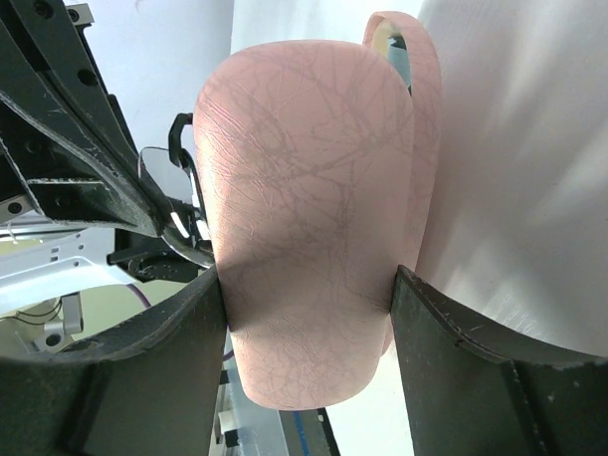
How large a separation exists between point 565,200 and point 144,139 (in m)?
0.757

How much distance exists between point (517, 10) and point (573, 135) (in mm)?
46

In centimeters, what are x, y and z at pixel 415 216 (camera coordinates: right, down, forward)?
(4.0, -0.4, 13.7)

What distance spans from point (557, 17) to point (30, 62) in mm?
220

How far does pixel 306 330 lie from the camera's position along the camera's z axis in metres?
0.141

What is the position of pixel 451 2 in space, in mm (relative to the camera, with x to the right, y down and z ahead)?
(57, -87, 147)

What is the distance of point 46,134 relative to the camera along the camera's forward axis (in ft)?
0.601

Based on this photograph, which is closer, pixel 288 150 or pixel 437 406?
pixel 437 406

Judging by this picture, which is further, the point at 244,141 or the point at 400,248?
the point at 400,248

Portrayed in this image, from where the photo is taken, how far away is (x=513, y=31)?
0.120 meters

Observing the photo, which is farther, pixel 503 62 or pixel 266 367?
pixel 266 367

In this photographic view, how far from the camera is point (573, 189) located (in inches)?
4.06

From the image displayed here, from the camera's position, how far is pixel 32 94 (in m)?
0.182

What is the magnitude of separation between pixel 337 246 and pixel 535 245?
0.060 m

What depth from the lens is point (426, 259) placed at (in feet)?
0.562

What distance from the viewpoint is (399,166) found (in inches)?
4.55

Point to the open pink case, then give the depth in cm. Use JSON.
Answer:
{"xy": [309, 234], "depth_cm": 12.2}

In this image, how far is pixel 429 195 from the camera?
0.437 feet
